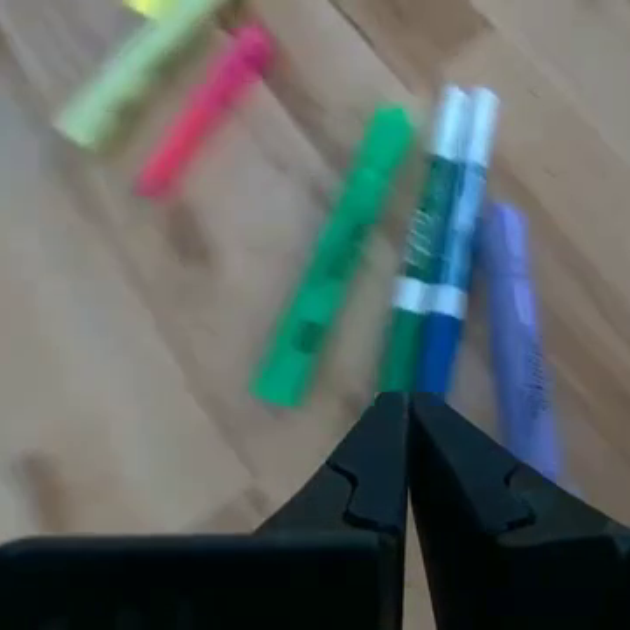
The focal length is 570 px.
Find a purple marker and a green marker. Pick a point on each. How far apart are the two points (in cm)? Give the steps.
Purple marker: pixel (527, 426), depth ≈ 18.1 cm
Green marker: pixel (286, 370), depth ≈ 20.0 cm
Difference across the image ≈ 8.1 cm
Depth difference = 20.0 - 18.1 = 1.9 cm
Total distance = √(difference across the image² + depth difference²) = √(8.1² + 1.9²) = 8.3 cm
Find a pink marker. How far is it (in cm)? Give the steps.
Location: (244, 63)
Opposite edges: (147, 195), (265, 31)
Size in the image = √((265 - 147)² + (195 - 31)²) = 202 px
Actual size ≈ 8.6 cm
Depth = focal length · actual size / size in the image = 570 · 8.6 / 202 = 24.3 cm
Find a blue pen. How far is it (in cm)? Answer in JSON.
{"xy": [448, 291], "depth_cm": 19.8}
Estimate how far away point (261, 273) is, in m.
0.224
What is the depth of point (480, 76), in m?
0.223
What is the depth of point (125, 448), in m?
0.221
